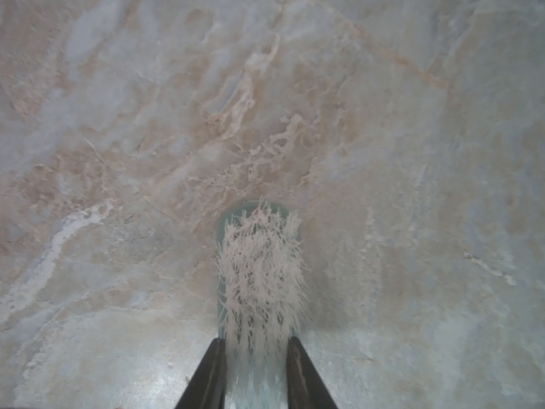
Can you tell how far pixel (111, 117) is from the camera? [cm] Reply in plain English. The camera is separated from pixel (111, 117) by 10.0 centimetres.
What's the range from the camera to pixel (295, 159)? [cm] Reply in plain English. Pixel (295, 159) is at a depth of 10.6 centimetres.
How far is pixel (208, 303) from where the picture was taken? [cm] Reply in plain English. The camera sees pixel (208, 303) at a depth of 10.5 centimetres.
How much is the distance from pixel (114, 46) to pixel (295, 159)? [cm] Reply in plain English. Pixel (114, 46) and pixel (295, 159) are 9.3 centimetres apart.
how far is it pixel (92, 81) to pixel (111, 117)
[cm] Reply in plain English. The real-world distance between pixel (92, 81) and pixel (111, 117) is approximately 1.6 centimetres.
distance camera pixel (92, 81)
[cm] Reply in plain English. The distance from the camera to pixel (92, 81) comes out to 9.9 centimetres.
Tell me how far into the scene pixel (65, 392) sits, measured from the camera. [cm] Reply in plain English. Looking through the camera, pixel (65, 392) is about 10.1 centimetres away.
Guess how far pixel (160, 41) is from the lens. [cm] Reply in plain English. The distance from the camera to pixel (160, 41) comes out to 10.1 centimetres.
